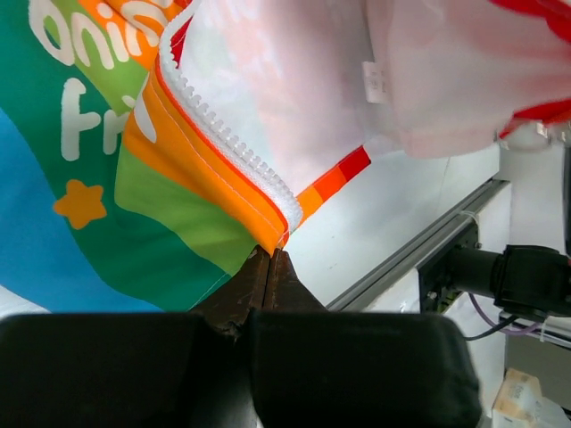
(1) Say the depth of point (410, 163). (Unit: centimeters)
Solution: approx. 41.1 centimeters
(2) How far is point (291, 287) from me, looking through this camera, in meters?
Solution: approx. 0.098 meters
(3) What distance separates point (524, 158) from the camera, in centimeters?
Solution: approx. 65.7 centimeters
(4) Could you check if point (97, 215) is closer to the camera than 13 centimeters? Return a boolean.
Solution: false
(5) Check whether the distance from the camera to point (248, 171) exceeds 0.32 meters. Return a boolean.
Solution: false
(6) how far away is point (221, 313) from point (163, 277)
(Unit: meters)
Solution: approx. 0.119 meters
